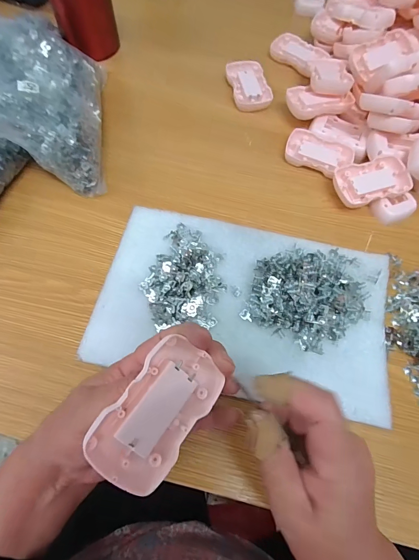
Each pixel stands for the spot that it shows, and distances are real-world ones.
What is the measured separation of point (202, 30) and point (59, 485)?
2.145 feet

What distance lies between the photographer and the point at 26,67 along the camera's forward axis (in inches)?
14.50

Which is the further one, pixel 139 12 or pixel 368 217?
pixel 139 12

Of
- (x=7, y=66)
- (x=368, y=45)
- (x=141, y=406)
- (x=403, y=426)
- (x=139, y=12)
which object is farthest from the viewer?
(x=139, y=12)

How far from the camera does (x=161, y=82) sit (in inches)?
18.16

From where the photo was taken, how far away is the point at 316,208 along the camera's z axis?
1.310 ft

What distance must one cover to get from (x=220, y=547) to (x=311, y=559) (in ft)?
0.642

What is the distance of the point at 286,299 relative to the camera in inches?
12.44

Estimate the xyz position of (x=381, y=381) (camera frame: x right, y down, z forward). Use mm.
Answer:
(173, 102, 313)

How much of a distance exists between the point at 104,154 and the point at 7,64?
136 mm

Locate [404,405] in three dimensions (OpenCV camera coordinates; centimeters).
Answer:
(19.9, 12.8, 31.9)

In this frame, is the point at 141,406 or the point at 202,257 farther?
the point at 202,257

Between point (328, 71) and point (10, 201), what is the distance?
462 millimetres

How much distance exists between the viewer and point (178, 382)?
19.8 centimetres

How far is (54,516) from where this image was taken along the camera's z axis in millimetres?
235

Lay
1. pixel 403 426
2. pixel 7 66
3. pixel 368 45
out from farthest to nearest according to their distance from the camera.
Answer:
pixel 368 45
pixel 7 66
pixel 403 426

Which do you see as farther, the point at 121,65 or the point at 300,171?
the point at 121,65

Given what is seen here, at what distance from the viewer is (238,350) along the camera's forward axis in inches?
12.47

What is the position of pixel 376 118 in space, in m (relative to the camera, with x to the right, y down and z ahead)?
(0.212, -0.206, 0.398)

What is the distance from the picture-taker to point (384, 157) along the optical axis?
1.301 feet

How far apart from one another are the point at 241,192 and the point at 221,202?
3.0cm

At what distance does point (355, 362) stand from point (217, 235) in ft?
0.658

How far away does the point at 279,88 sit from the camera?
1.546 feet
